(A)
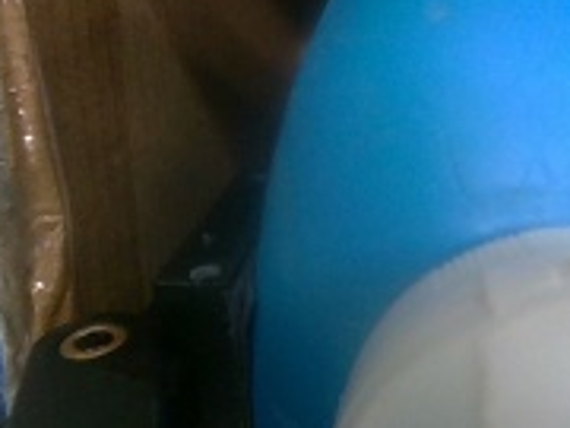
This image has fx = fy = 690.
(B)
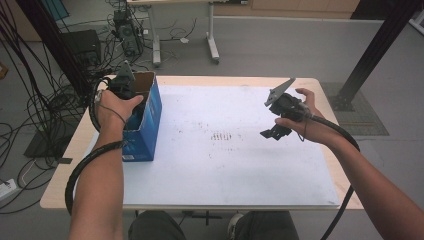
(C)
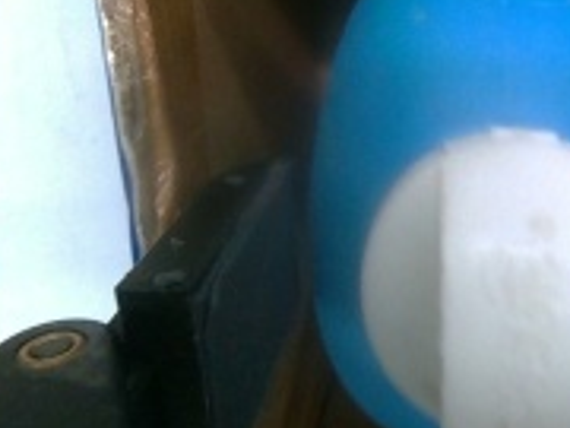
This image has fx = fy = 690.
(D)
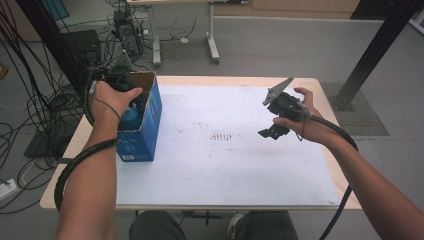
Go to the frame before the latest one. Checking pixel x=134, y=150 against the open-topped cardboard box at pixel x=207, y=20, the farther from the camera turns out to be the open-topped cardboard box at pixel x=207, y=20.
